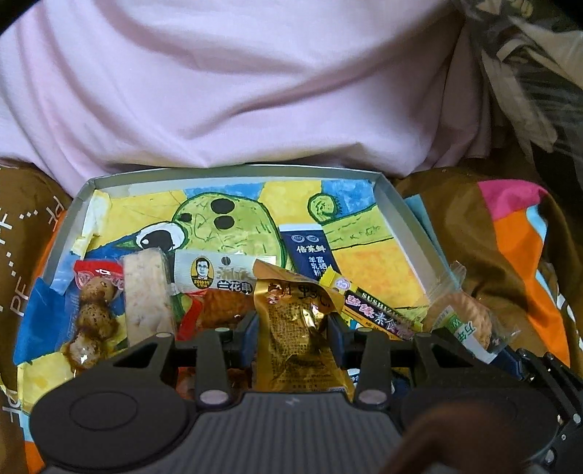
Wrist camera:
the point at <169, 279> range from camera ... 18.2 centimeters.
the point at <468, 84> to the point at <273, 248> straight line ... 37.5 centimeters.
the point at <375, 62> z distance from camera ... 25.8 centimeters.
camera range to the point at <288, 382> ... 13.0 centimeters.
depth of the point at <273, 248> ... 24.7 centimeters.
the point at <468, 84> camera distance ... 28.3 centimeters.
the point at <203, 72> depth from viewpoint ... 21.7 centimeters.
